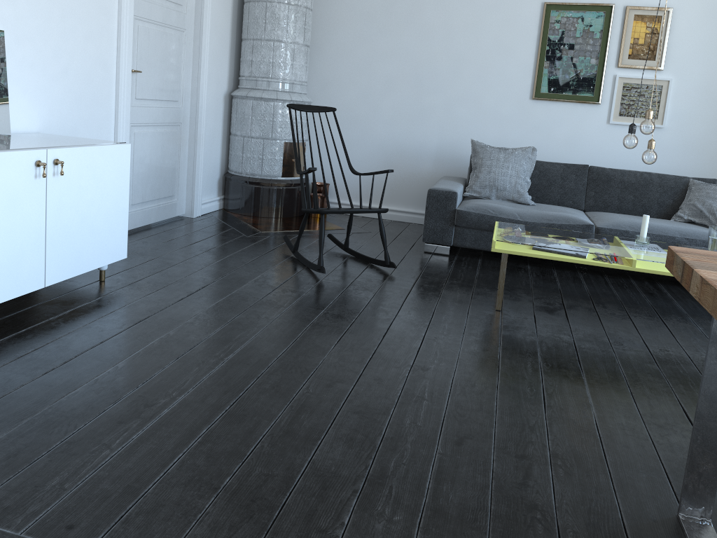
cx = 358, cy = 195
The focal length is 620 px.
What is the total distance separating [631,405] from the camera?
235 centimetres

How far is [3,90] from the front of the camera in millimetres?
3026

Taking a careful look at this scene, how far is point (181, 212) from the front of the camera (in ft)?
16.5

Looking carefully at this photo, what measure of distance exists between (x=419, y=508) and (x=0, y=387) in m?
1.43

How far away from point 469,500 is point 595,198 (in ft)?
12.1

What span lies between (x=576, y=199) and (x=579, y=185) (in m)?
0.12

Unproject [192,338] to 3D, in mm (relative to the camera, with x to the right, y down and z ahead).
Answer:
(-701, 603, 2609)

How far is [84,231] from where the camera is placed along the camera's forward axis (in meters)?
2.93

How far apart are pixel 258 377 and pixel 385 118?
3696mm

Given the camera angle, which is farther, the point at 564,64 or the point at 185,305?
the point at 564,64

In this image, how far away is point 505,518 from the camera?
63.7 inches

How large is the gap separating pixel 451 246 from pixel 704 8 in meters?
2.79

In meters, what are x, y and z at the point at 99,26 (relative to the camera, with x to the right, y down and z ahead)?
(-1.56, -1.01, 3.71)

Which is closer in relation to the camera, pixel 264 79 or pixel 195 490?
pixel 195 490

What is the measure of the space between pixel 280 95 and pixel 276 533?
413 cm

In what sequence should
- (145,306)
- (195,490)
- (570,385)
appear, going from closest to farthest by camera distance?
(195,490) < (570,385) < (145,306)

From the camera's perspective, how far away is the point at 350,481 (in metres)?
1.71

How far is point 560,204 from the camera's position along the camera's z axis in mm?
4959

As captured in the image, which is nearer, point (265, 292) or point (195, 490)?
point (195, 490)

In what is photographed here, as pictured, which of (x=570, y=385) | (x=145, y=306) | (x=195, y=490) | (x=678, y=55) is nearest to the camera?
(x=195, y=490)

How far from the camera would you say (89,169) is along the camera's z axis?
2917mm

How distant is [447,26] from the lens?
5442 millimetres

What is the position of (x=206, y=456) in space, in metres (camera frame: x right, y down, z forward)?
(-0.44, 0.75, 1.77)
